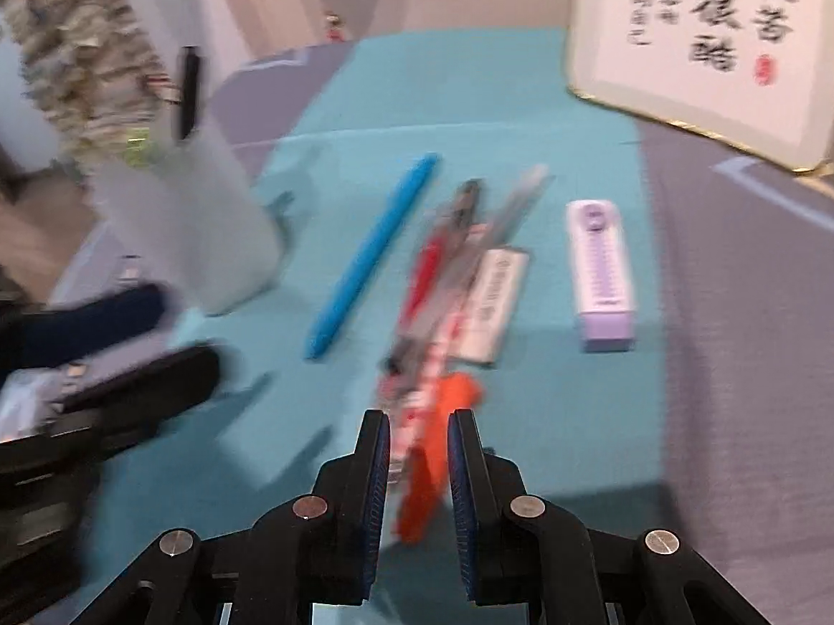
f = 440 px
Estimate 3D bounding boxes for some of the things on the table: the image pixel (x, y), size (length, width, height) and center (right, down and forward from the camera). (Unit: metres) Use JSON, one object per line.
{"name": "purple and white box", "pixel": [603, 287], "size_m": [0.072, 0.025, 0.016], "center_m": [0.079, -0.016, 0.181]}

